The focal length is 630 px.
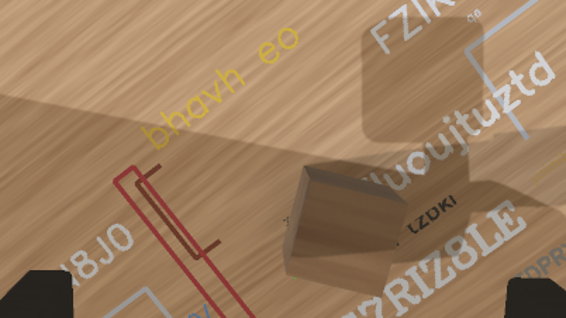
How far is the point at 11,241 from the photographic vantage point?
0.23m

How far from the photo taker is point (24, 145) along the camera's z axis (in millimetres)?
230

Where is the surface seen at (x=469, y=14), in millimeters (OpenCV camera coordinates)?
(67, -52, 231)

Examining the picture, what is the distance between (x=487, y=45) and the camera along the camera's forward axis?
232 mm

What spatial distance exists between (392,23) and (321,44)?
0.03 meters

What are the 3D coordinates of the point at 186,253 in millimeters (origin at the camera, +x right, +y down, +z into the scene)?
(-37, 36, 238)

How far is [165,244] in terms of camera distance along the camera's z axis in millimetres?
237

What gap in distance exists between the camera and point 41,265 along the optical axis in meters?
0.24

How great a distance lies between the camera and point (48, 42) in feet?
0.74

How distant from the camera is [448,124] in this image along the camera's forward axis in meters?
0.24

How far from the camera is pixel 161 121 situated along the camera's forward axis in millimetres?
231
